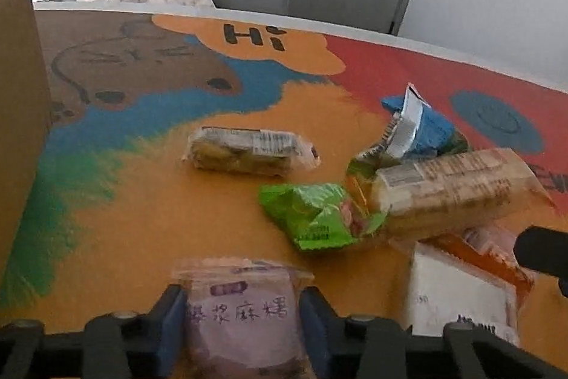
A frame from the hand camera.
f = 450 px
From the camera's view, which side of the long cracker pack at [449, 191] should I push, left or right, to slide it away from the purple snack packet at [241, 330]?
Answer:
Left.
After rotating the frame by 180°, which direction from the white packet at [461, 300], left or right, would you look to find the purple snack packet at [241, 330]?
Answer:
Right.
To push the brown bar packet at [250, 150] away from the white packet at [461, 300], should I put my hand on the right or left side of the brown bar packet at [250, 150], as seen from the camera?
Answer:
Right.
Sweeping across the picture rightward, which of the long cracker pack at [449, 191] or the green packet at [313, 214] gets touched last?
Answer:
The long cracker pack.
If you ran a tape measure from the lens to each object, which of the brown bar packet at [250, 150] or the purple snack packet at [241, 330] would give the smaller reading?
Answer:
The purple snack packet.
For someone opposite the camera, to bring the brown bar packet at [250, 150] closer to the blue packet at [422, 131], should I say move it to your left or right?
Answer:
Left.
